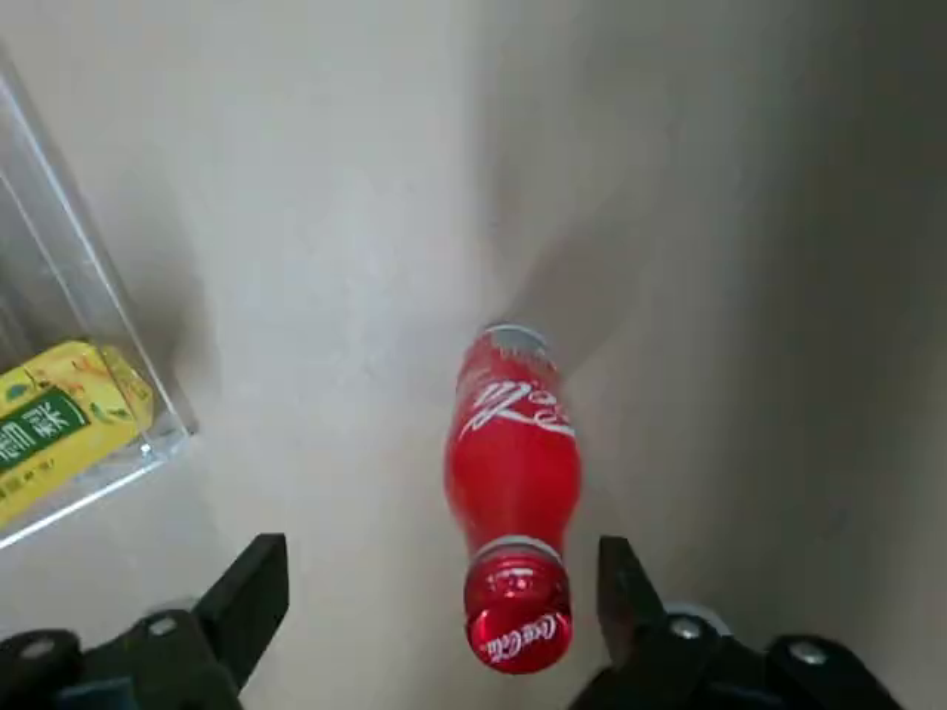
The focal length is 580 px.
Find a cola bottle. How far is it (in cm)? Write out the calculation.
Location: (509, 445)
Opposite edges: (449, 499), (577, 499)
Span in pixels = 577 - 449 = 128 px
True span ≈ 4.5 cm
Distance from the camera = focal length · true span / span in pixels = 580 · 4.5 / 128 = 20.4 cm
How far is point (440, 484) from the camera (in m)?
0.344
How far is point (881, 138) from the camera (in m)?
0.269
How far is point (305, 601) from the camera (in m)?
0.379
